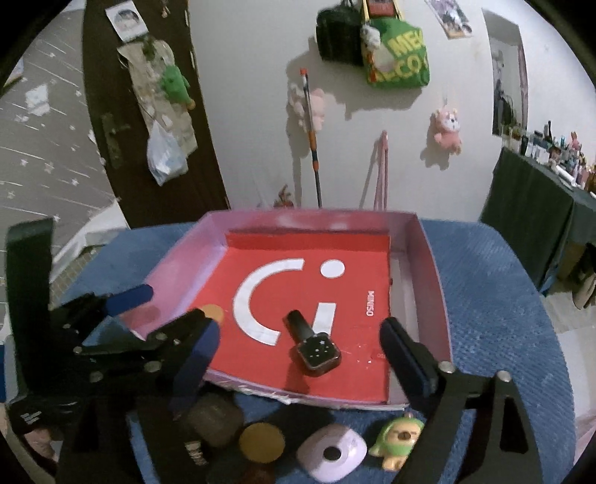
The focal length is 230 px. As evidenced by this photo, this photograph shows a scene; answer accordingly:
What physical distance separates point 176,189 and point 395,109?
1241 millimetres

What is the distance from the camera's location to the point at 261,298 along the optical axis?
0.940 feet

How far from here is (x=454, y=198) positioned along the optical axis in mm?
1152

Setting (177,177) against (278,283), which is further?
(177,177)

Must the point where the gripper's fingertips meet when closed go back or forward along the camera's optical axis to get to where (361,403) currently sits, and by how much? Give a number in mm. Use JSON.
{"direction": "forward", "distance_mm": 37}

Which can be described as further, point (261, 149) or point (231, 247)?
point (261, 149)

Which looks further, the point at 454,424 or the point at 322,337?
the point at 322,337

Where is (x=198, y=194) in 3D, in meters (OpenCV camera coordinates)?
(-0.602, -0.383, 1.238)

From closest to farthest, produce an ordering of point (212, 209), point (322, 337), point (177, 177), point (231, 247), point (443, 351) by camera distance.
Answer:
point (443, 351) < point (322, 337) < point (231, 247) < point (177, 177) < point (212, 209)

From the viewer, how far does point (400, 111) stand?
934 mm

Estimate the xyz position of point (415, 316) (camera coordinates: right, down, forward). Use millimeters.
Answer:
(130, 65, 225)

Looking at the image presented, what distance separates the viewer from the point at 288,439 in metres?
0.152

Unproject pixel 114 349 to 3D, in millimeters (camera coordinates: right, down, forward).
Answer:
(-109, 54, 93)

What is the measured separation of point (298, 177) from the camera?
1350 millimetres

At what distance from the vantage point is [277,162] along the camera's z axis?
4.310 ft

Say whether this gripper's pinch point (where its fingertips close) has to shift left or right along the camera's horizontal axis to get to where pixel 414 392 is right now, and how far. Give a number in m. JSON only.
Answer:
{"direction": "right", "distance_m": 0.042}

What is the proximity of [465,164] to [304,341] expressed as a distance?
4.592 ft

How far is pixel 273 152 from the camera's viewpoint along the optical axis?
1274 mm

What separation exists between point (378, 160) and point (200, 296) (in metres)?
1.203

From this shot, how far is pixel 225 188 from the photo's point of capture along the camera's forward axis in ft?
4.975

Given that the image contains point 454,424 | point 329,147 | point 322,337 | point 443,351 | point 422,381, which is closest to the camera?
point 454,424

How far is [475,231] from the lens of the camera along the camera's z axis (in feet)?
1.088

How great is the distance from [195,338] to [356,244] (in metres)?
0.266

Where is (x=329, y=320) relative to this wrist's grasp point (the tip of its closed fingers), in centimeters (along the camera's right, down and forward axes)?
(3.2, 3.3, 11.7)

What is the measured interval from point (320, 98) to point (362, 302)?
3.662 feet

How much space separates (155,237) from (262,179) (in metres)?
1.063

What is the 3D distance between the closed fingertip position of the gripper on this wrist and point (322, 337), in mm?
92
